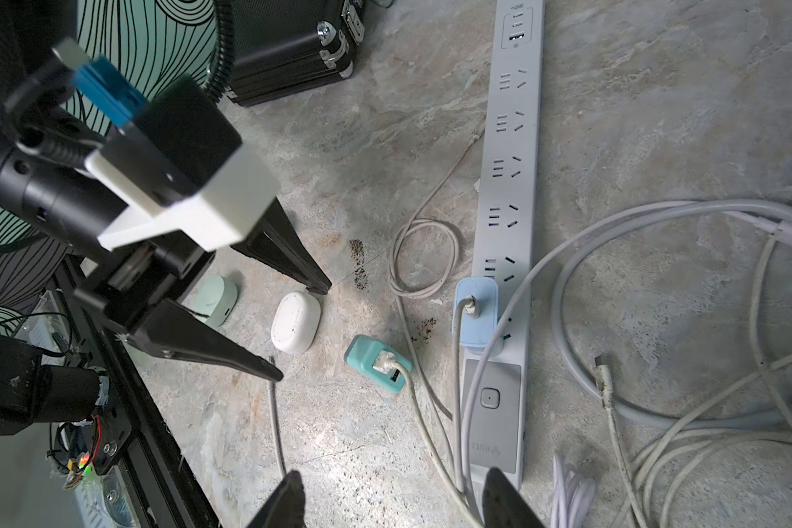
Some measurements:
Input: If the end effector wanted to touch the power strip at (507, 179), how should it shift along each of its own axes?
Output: 0.100 m to the right, 0.043 m up and 0.231 m forward in the hand's frame.
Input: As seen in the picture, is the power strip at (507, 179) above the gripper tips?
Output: Yes.
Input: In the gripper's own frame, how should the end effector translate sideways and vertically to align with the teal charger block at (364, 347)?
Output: The in-plane displacement from the gripper axis to the teal charger block at (364, 347) amounts to 0.019 m to the left and 0.077 m down.
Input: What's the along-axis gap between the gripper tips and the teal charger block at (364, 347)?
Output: Close to 0.175 m.
